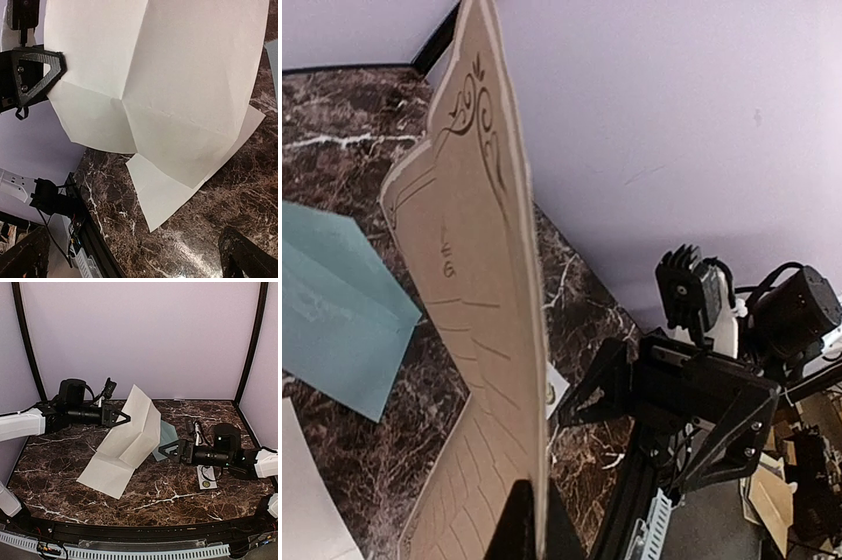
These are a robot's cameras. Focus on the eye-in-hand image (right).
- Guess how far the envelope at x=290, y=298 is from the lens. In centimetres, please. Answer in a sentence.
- In camera coordinates, the envelope at x=290, y=298 has a depth of 28.9 centimetres.
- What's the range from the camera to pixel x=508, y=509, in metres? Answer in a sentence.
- Pixel x=508, y=509 appears at a camera distance of 0.075 metres.
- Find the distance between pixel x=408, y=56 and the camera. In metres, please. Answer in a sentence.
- Pixel x=408, y=56 has a depth from the camera of 0.659 metres.
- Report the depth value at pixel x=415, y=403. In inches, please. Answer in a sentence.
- Looking through the camera, pixel x=415, y=403 is about 13.2 inches away.
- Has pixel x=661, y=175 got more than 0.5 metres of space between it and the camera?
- Yep.
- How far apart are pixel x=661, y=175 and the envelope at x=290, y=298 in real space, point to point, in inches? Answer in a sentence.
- Pixel x=661, y=175 and the envelope at x=290, y=298 are 23.4 inches apart.
